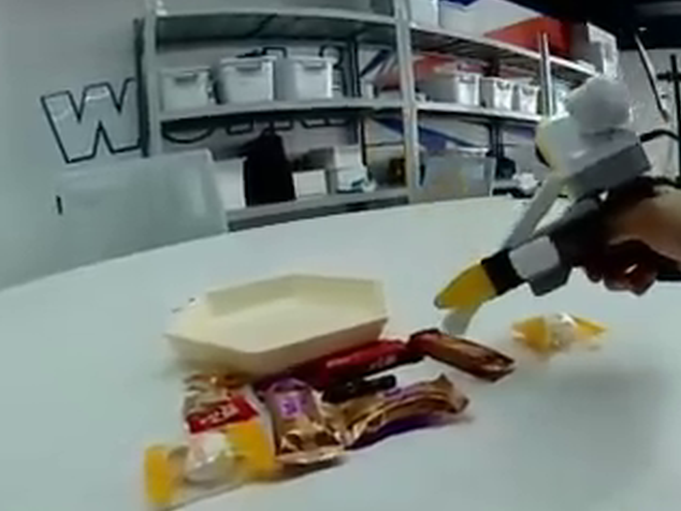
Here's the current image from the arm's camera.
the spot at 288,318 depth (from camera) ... 0.47 m
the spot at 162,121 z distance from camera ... 2.01 m
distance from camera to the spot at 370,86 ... 3.11 m
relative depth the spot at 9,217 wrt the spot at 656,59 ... -2.26 m
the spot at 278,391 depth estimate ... 0.29 m
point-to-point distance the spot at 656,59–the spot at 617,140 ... 6.09 m
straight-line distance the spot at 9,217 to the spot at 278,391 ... 2.58 m
